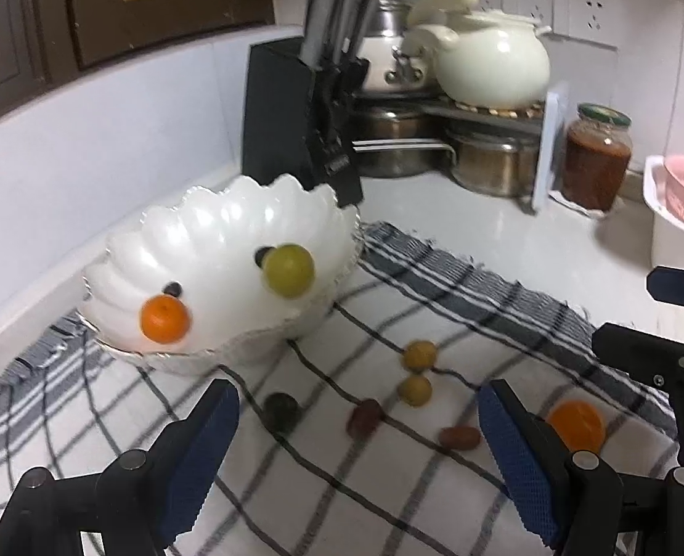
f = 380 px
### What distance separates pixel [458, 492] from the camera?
20.5 cm

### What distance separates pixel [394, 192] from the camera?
52.9 cm

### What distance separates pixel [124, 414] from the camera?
27.1 cm

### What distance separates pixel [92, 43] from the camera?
34.1 cm

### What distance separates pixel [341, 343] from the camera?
31.7 cm

